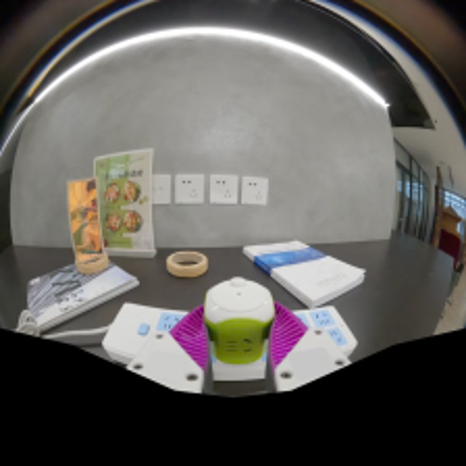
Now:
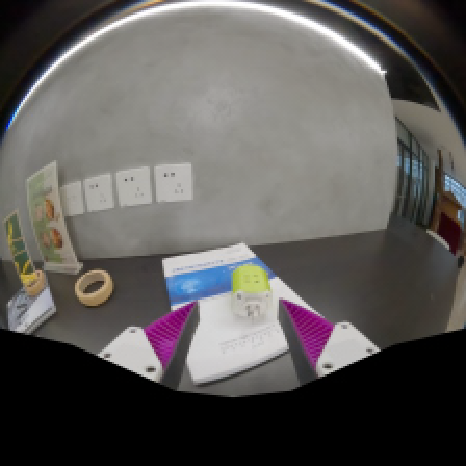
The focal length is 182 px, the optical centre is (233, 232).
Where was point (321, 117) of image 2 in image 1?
[344, 153]
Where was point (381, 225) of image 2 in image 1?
[385, 236]
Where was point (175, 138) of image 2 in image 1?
[258, 159]
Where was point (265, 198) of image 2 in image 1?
[311, 209]
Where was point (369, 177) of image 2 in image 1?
[376, 197]
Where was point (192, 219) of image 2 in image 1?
[264, 220]
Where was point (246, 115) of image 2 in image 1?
[301, 150]
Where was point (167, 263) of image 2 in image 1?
[249, 249]
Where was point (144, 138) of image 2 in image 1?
[236, 155]
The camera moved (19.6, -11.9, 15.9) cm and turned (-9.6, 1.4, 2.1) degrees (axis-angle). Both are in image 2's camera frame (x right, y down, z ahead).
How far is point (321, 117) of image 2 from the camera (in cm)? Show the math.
Match in image 1: (344, 153)
Lens distortion: too large to triangulate
Estimated depth ≈ 41.9 cm
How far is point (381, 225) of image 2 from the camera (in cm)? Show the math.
Match in image 1: (385, 236)
Lens distortion: too large to triangulate
Estimated depth ≈ 67.5 cm
